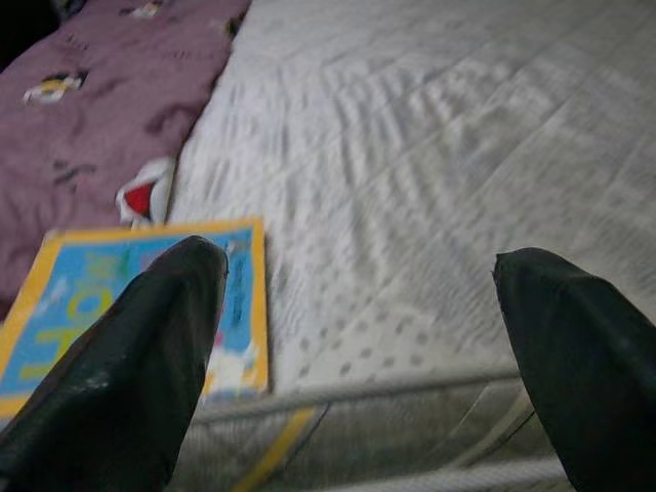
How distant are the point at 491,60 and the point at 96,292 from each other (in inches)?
26.39

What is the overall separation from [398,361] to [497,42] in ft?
2.31

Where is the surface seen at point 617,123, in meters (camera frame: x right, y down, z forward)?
(0.344, -0.140, 0.495)

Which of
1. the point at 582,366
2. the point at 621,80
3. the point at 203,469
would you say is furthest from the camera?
the point at 621,80

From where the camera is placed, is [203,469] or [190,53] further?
[190,53]

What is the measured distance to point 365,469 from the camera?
0.889 feet

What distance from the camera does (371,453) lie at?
0.872ft

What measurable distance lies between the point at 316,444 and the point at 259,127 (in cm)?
41.5

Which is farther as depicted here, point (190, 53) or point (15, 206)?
point (190, 53)

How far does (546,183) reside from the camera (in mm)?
414

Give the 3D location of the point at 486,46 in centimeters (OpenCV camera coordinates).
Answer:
(28.3, -34.8, 74.5)

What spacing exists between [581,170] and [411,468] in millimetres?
339

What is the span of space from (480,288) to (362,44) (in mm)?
638

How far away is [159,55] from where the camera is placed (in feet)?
2.49

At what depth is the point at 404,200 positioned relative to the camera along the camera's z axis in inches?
16.16

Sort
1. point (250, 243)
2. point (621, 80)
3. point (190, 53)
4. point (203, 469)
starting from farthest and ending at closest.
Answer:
point (190, 53) > point (621, 80) > point (250, 243) > point (203, 469)

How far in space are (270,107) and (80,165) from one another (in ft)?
0.86

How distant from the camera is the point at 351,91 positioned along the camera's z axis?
626 mm

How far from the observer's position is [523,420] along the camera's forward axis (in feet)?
0.86

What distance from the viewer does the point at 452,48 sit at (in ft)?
2.45

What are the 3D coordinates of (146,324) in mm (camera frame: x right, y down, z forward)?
(-28, 13, 63)

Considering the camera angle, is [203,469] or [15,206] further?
[15,206]

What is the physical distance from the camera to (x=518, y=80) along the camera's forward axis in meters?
0.62
